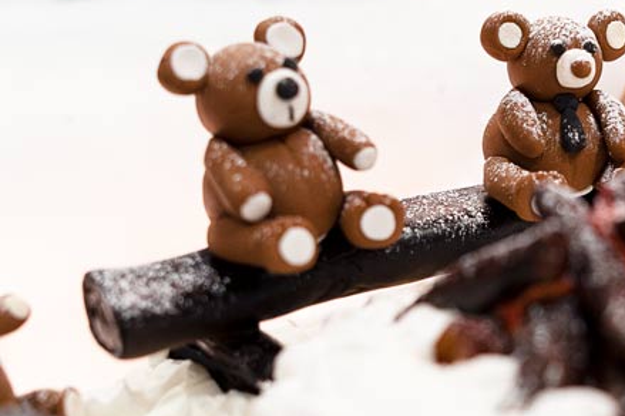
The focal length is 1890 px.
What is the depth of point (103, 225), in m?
0.783
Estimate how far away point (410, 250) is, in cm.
65.4
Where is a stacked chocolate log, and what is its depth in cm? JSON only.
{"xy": [598, 304], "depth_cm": 50.5}
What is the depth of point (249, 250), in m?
0.605
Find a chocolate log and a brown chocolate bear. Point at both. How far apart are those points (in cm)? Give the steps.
Chocolate log: pixel (272, 297), depth ≈ 62.3 cm
Brown chocolate bear: pixel (275, 156), depth ≈ 61.0 cm
Gap across the image ≈ 4.6 cm
Depth gap = 62.3 − 61.0 = 1.3 cm
Total distance = √(gap across the image² + depth gap²) = √(4.6² + 1.3²) = 4.8 cm
